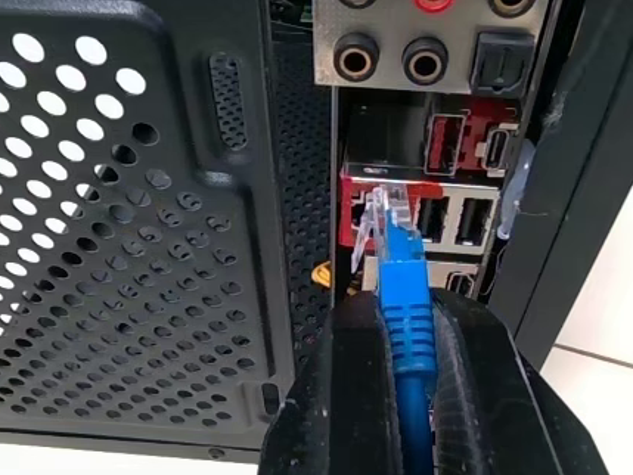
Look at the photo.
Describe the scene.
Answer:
A dark gripper holds a blue network cable with a clear plug in front of the rear ports of a computer. The port panel has round audio jacks at the top and USB ports below, some with red around them. To the left is a black case panel full of round holes, and a pale surface shows at the edges.
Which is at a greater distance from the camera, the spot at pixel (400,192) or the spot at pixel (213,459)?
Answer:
the spot at pixel (213,459)
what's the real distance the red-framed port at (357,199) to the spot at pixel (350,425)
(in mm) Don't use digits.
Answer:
seventy-two millimetres
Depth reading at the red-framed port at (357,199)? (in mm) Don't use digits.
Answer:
one hundred twenty-nine millimetres
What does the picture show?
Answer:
A gripper holding a blue network cable up to the rear port panel of a black computer case.
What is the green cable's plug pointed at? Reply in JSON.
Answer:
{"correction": "The cable is blue, not green.", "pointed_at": "the ports on the back of a computer"}
